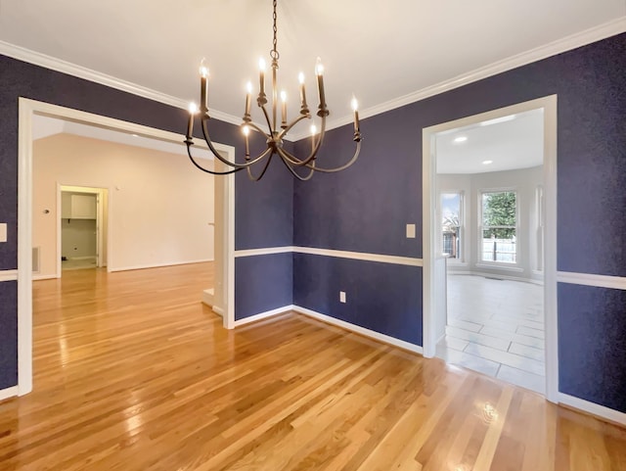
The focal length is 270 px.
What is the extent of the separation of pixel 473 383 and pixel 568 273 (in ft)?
3.53

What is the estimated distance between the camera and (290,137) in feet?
12.6

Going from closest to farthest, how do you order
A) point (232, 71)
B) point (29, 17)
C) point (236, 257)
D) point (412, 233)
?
1. point (29, 17)
2. point (232, 71)
3. point (412, 233)
4. point (236, 257)

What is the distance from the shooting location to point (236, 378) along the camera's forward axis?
2256 millimetres

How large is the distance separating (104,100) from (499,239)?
25.5 ft

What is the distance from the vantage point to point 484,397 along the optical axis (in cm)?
201

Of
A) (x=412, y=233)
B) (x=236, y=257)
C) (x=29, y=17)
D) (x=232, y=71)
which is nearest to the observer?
(x=29, y=17)

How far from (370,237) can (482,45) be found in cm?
185

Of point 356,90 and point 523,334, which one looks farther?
point 523,334

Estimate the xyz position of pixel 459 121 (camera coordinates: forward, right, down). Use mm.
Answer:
(2369, 1264, -981)

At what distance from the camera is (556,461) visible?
4.79ft

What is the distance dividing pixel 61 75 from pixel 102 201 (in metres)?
6.80

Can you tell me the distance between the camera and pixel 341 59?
2096 millimetres

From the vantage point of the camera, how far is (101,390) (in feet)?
6.83

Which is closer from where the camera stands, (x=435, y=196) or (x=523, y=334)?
(x=435, y=196)

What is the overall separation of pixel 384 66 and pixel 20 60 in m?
2.70

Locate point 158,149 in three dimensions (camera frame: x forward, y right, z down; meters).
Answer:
(7.45, -4.19, -2.34)

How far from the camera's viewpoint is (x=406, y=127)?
2721mm

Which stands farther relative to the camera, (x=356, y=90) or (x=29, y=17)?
(x=356, y=90)

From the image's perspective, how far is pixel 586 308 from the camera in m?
1.85

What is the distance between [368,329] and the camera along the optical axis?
10.1 ft

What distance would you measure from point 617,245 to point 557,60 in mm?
1320

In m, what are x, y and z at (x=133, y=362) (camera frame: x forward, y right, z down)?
(2.49, -1.63, 1.16)
